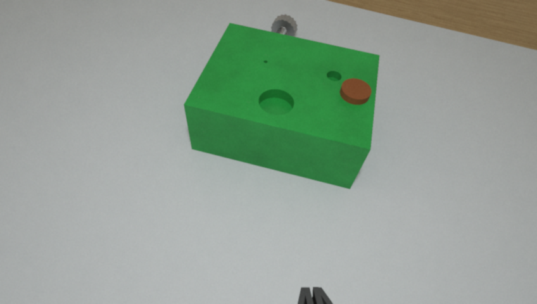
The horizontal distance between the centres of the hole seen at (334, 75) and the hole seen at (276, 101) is 8.0cm.
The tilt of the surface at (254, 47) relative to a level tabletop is 0 degrees.
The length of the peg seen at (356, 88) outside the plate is 0.8cm.
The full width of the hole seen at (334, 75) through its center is 1.7cm.
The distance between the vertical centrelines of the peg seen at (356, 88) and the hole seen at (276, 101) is 8.7cm.
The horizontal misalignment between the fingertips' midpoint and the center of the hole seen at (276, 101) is 22.8cm.
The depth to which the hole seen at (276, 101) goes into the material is 1.3cm.
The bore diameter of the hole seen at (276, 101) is 3.7cm.
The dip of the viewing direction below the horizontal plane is 54 degrees.
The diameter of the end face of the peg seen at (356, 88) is 3.2cm.
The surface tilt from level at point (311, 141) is 90 degrees.
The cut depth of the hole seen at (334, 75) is 0.9cm.
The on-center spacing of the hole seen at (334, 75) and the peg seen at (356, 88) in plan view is 3.4cm.
